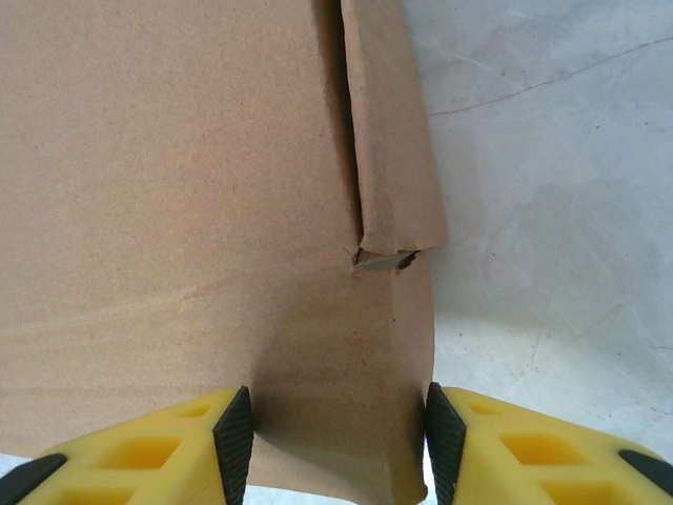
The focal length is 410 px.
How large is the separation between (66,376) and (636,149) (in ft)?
0.643

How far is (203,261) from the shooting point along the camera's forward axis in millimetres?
116

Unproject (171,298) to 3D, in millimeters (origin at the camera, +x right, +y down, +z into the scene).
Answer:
(-48, 13, 124)

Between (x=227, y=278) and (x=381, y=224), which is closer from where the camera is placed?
(x=381, y=224)

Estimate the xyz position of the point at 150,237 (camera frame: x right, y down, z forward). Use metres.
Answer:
(-0.056, -0.005, 0.128)

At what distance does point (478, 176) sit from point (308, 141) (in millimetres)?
51

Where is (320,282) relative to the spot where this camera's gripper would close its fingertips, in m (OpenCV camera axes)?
(-0.004, -0.028, 0.004)

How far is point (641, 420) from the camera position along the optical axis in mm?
101

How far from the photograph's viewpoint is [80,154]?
0.145 m

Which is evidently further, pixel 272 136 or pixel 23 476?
pixel 272 136

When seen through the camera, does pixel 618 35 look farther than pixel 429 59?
No

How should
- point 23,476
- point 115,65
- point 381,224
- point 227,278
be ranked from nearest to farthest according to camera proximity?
point 23,476, point 381,224, point 227,278, point 115,65

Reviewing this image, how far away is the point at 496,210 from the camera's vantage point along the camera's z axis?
0.375ft

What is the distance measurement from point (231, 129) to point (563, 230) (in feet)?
0.298

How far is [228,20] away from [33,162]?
0.352 feet

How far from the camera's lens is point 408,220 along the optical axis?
0.095 m

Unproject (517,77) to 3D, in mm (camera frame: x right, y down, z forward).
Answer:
(50, -47, 109)

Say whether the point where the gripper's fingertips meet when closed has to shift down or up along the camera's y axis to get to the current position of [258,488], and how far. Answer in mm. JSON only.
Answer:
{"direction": "down", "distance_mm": 61}

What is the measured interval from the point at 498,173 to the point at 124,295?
0.402ft

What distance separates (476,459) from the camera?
61 millimetres

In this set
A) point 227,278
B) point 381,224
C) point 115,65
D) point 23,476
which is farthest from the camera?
point 115,65

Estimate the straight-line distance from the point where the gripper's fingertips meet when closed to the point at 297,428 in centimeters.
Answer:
1.7

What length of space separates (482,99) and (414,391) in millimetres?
80

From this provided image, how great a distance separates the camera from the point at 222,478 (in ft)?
0.236

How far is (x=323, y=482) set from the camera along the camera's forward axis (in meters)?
0.101

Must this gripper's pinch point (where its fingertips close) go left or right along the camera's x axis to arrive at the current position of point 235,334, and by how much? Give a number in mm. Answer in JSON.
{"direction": "left", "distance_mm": 27}

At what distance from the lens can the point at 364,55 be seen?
89 mm
